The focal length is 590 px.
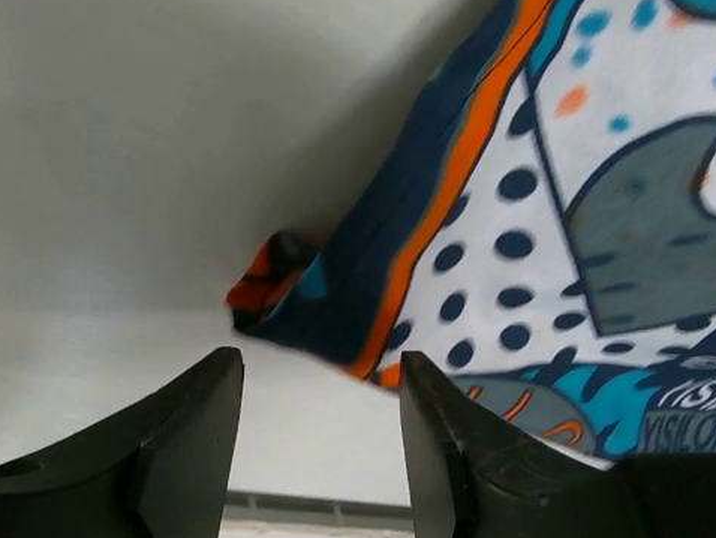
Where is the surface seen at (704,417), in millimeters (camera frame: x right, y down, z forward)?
(138, 59, 230)

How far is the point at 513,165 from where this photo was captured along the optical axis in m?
0.137

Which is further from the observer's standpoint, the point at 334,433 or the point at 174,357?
the point at 334,433

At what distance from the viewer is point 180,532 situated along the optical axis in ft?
0.306

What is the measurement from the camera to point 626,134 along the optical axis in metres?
0.136

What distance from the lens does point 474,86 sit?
120 millimetres

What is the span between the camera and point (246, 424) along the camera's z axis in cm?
21.2

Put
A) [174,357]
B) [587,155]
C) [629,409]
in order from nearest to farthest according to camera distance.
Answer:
1. [587,155]
2. [174,357]
3. [629,409]

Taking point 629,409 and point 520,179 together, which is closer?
point 520,179

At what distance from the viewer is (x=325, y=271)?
147 mm

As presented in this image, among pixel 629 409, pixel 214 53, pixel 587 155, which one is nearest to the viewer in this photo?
pixel 214 53

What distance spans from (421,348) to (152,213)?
0.279 feet

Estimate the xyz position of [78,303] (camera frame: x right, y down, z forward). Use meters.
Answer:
(-0.074, 0.009, 0.150)

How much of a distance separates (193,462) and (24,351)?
0.293 feet

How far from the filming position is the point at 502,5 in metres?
0.110

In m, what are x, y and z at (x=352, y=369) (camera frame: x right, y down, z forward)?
(-0.001, 0.030, 0.169)

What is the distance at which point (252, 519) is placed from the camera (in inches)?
11.08

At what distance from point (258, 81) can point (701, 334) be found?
0.168m

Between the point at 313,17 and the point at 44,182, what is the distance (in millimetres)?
67

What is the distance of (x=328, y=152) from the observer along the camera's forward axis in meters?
0.130

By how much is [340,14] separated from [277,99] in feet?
0.068

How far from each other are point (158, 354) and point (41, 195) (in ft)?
0.211

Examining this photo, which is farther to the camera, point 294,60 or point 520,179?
point 520,179
